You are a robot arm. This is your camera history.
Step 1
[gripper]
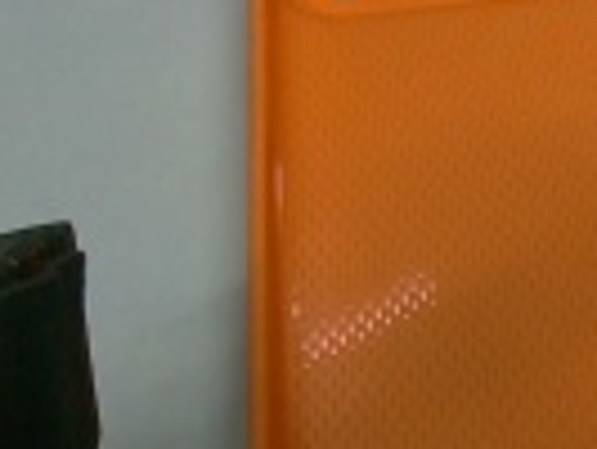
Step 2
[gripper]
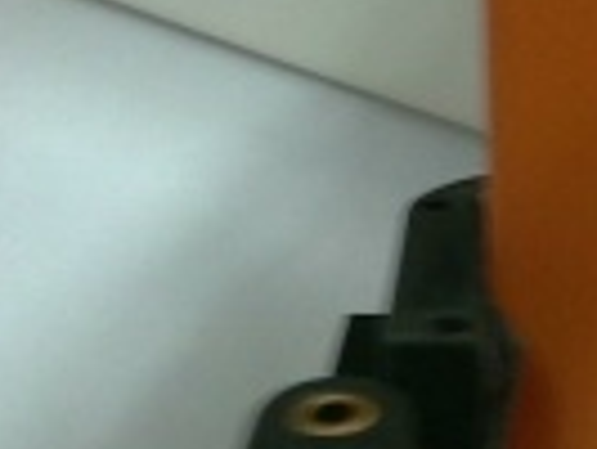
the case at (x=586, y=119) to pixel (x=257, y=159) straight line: 0.235 meters
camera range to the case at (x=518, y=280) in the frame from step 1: 0.147 meters
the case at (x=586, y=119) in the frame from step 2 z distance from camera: 0.074 meters
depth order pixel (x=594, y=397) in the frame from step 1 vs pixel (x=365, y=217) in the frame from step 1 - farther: Pixel (x=365, y=217) in the frame from step 1
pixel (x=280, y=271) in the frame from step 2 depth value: 0.273 meters
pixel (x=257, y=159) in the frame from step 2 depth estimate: 0.307 meters
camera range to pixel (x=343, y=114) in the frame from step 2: 0.325 meters
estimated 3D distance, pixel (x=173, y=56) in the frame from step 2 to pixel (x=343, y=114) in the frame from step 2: 0.063 meters
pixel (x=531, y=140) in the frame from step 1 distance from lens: 0.158 meters
